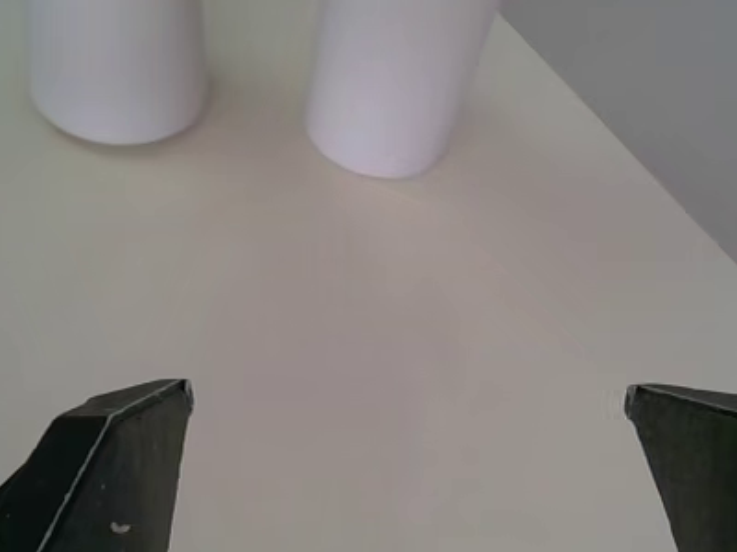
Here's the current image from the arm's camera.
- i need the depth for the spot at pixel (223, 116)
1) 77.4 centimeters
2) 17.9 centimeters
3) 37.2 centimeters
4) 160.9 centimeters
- 3) 37.2 centimeters
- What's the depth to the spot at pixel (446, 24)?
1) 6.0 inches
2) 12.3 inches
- 2) 12.3 inches
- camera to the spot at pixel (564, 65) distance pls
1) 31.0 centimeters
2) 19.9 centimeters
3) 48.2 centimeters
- 3) 48.2 centimeters
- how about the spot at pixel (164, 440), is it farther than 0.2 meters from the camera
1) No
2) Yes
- 1) No
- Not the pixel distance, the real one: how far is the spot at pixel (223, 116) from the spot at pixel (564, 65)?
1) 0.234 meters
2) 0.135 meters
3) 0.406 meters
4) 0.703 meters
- 1) 0.234 meters
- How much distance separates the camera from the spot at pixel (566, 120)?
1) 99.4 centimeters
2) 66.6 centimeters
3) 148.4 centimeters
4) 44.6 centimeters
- 4) 44.6 centimeters
